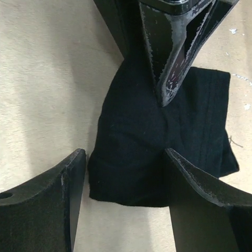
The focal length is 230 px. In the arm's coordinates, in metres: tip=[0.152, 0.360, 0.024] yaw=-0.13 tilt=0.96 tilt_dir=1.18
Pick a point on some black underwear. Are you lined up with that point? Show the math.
Black underwear: at (131, 131)
Going straight down, the gripper lands at: (124, 153)
Error right in the picture ~ 0.002 m
Error up in the picture ~ 0.014 m
Picture right, in the arm's axes = (cos(yaw), sin(yaw)) = (cos(-0.13), sin(-0.13)) = (0.992, -0.130)
Picture up, in the arm's axes = (-sin(yaw), cos(yaw)) = (0.130, 0.992)
Move = error right * picture right + error up * picture up = 0.002 * (0.992, -0.130) + 0.014 * (0.130, 0.992) = (0.004, 0.014) m
Target = tip + move = (0.152, 0.360) + (0.004, 0.014) = (0.156, 0.374) m
Length of the move = sqrt(0.004**2 + 0.014**2) = 0.015 m
Lined up (within 0.02 m)? 0.015 < 0.02, so yes
